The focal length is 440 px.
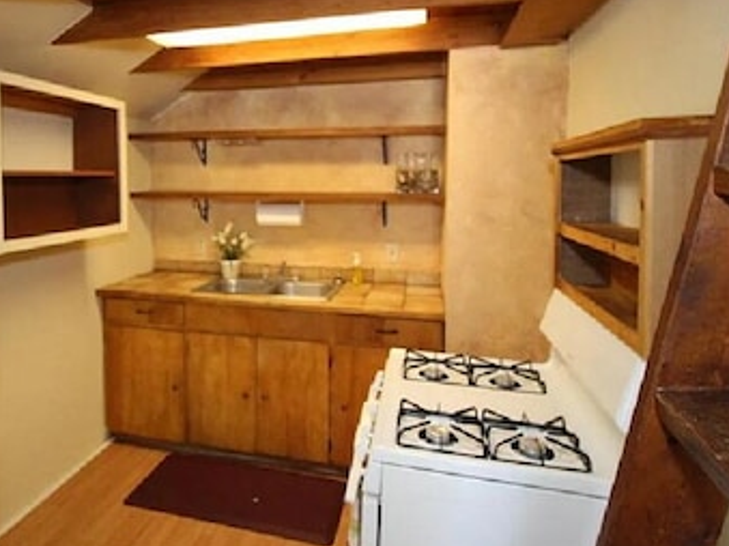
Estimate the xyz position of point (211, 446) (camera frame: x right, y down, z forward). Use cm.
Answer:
(-80, 92, 264)

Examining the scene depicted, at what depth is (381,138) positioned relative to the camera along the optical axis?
2594mm

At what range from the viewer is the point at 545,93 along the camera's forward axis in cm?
188

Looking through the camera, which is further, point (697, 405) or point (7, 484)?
point (7, 484)

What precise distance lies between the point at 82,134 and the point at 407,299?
1.94m

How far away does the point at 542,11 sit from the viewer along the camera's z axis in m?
1.52

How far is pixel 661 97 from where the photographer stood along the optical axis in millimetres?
1066

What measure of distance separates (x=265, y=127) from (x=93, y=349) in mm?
1610

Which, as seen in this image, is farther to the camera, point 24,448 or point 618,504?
point 24,448

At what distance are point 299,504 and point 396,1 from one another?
2293mm

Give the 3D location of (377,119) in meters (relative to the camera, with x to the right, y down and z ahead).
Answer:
(0.11, -0.96, 2.58)

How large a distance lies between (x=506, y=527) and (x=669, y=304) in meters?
0.74

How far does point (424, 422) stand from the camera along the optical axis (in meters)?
1.26

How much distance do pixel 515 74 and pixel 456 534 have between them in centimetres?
182

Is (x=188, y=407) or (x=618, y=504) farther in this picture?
(x=188, y=407)

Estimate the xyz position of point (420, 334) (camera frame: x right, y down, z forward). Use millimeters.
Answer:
(308, 286, 2217)

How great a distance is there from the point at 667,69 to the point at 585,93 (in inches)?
25.3

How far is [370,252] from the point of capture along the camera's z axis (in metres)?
2.76

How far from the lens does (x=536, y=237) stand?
198 cm

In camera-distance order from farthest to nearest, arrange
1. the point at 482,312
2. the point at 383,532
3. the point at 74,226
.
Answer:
the point at 74,226, the point at 482,312, the point at 383,532

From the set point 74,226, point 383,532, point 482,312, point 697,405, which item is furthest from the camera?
point 74,226

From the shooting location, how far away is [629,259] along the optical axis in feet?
3.20

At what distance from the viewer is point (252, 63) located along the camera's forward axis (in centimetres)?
235
